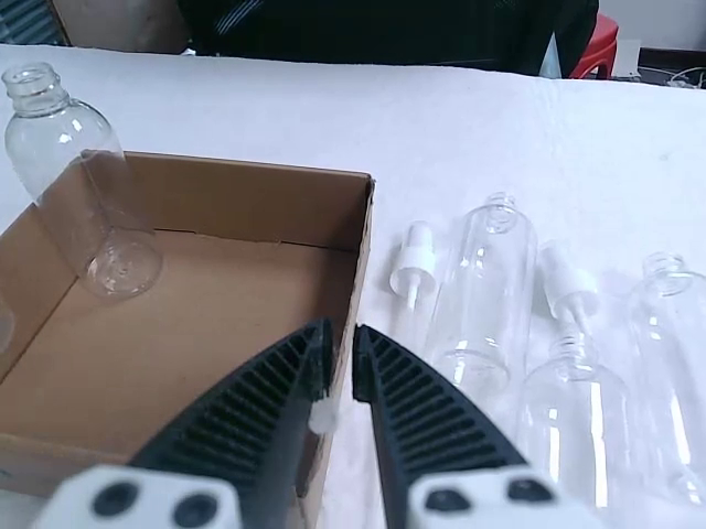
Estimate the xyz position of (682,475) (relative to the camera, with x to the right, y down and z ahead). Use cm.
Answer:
(12.8, 8.5, 20.0)

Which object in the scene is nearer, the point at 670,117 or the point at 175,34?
the point at 670,117

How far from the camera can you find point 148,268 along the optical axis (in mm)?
261

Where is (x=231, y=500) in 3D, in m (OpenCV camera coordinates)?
(-0.020, 0.035, 0.074)

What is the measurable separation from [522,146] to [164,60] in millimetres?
325

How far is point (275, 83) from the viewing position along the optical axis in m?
0.42

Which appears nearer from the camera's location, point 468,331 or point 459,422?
point 459,422

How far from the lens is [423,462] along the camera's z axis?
8.7cm

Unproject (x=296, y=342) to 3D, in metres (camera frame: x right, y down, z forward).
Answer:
(-0.017, 0.020, 0.128)

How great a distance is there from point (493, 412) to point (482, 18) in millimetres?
500

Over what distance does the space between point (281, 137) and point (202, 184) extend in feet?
0.40

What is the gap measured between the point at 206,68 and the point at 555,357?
1.237 feet

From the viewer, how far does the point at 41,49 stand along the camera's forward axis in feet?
1.54

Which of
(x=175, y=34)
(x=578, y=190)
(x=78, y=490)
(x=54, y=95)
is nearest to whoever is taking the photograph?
(x=78, y=490)

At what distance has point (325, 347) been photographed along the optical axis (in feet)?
0.43

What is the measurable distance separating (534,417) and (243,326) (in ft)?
0.47

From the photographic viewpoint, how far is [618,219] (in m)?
0.30

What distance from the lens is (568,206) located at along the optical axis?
12.26 inches

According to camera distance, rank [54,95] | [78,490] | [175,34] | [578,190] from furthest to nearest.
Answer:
[175,34]
[578,190]
[54,95]
[78,490]

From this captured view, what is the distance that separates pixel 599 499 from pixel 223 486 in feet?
0.57

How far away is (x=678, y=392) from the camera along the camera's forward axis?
0.736 ft

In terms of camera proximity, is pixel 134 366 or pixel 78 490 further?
pixel 134 366

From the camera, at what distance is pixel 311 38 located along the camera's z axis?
591 millimetres
